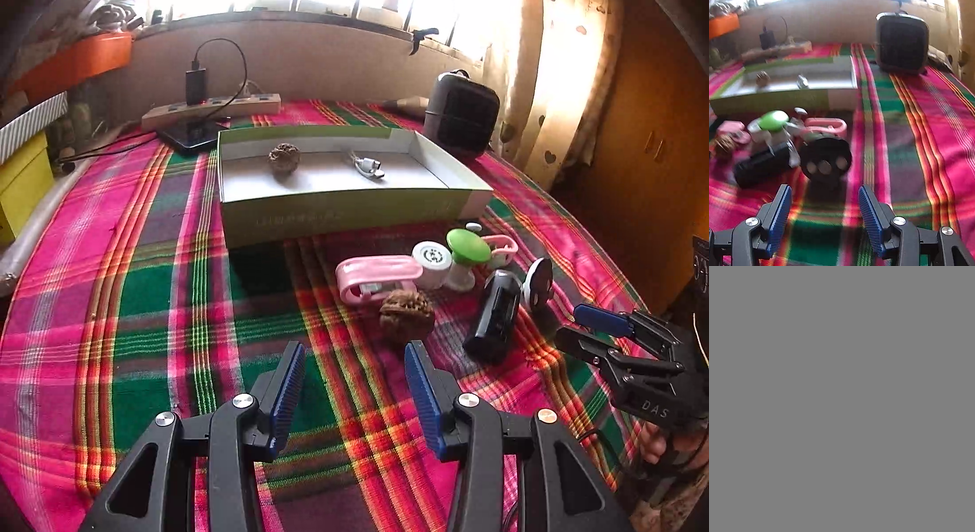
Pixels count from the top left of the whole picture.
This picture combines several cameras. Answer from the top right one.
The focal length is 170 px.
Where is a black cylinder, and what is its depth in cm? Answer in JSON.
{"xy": [766, 165], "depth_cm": 15.1}
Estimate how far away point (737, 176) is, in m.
0.14
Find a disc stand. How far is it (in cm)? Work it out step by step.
Pixel: (826, 158)
Edges: (797, 149), (849, 168)
Size in the image = √((849 − 797)² + (168 − 149)²) = 55 px
Real size ≈ 4.9 cm
Distance from the camera = focal length × real size / size in the image = 170 × 4.9 / 55 = 15.1 cm
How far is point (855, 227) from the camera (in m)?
0.12
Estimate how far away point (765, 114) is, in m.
0.24
